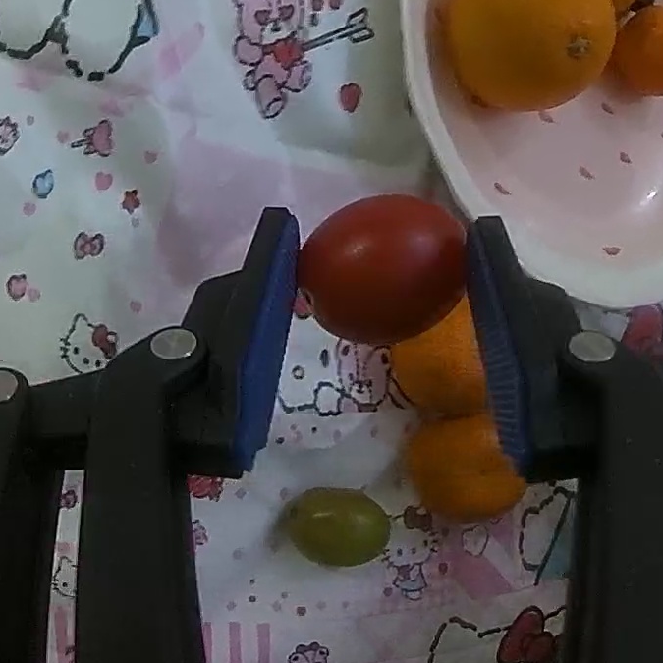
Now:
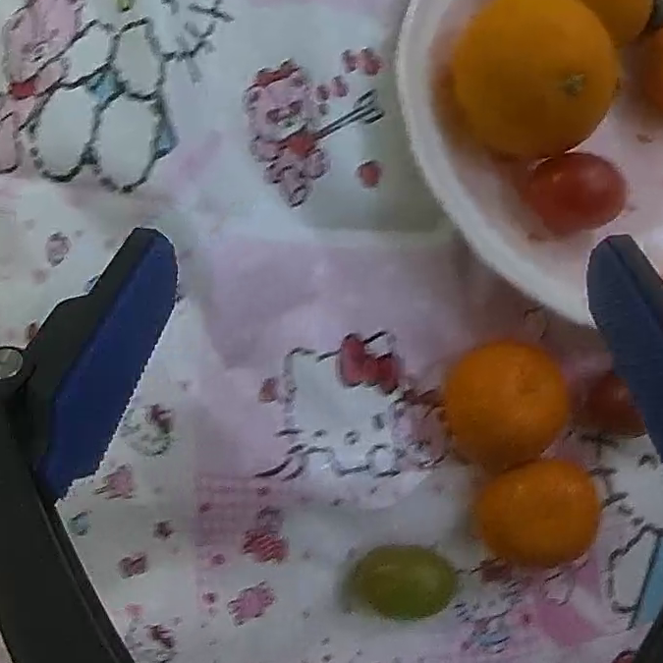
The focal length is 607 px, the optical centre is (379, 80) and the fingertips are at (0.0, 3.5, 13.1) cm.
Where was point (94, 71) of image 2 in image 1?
out of view
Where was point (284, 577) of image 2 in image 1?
[218, 515]
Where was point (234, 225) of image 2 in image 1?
[204, 131]
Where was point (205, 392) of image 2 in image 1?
[154, 314]
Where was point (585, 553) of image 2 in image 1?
[508, 510]
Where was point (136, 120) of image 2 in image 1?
out of view
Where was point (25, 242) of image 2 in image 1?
out of view
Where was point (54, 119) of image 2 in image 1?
out of view
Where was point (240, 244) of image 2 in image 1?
[208, 152]
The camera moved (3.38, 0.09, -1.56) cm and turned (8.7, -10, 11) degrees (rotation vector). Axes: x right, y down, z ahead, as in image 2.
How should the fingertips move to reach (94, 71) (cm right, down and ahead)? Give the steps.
Same point in image 1: out of view, so can't triangulate
Depth ≈ 20.1 cm
Right of the camera ≈ -10.2 cm
Down from the camera ≈ -0.3 cm
From the fingertips = (right, down, depth) - fingertips = (-10.2, -0.3, 20.1) - (0.0, 3.5, 13.1) = (-10.2, -3.8, 7.0) cm
Would the fingertips close on that exact spot? no
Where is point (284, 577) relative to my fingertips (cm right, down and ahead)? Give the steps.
Same point in image 1: (218, 515)
Lens distortion: too large to triangulate
Depth ≈ 14.7 cm
Right of the camera ≈ -3.1 cm
Down from the camera ≈ 16.3 cm
From the fingertips = (right, down, depth) - fingertips = (-3.1, 16.3, 14.7) - (0.0, 3.5, 13.1) = (-3.1, 12.8, 1.6) cm
Would the fingertips close on that exact spot? no
